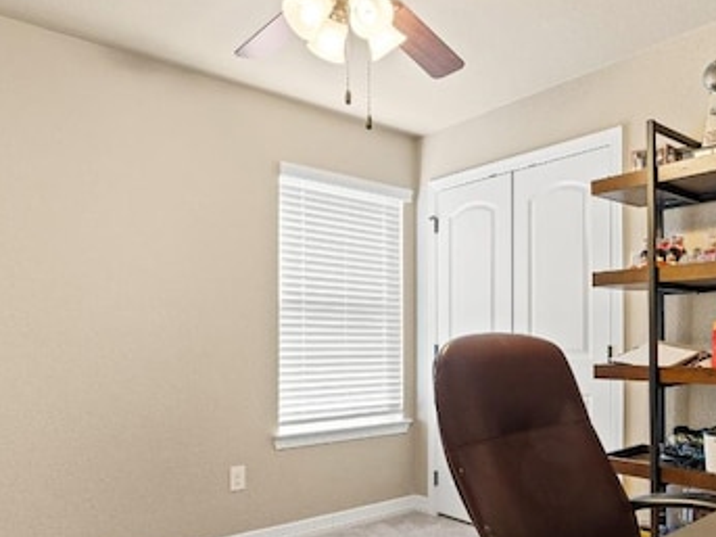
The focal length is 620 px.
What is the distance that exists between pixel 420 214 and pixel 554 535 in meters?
3.14

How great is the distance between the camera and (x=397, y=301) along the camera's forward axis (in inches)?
165

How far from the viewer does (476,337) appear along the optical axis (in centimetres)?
143

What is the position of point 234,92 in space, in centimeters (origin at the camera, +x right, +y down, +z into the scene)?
(-64, -92, 361)

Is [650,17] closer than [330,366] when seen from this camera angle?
Yes

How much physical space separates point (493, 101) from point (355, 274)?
1.33 m

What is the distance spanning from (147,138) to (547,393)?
8.33ft

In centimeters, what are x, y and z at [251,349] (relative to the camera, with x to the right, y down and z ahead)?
(-57, 46, 352)

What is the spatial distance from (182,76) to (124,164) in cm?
57

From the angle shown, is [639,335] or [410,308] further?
[410,308]

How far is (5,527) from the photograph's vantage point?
2742mm

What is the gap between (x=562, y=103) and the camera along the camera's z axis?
11.2ft

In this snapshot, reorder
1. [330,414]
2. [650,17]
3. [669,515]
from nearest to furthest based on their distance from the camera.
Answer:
[669,515] → [650,17] → [330,414]

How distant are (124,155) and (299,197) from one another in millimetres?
969

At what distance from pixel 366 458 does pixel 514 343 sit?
2616 millimetres

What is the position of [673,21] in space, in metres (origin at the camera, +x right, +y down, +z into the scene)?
(1.39, -1.07, 2.73)

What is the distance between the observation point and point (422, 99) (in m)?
3.68

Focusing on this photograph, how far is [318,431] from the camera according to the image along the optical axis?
367 cm

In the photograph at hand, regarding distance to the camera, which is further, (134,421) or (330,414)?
(330,414)

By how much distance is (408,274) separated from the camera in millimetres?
4257

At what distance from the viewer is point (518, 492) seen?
1.28 m

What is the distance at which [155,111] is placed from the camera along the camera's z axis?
11.0 ft

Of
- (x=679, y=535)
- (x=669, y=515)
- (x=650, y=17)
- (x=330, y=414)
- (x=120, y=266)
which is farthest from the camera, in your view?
(x=330, y=414)
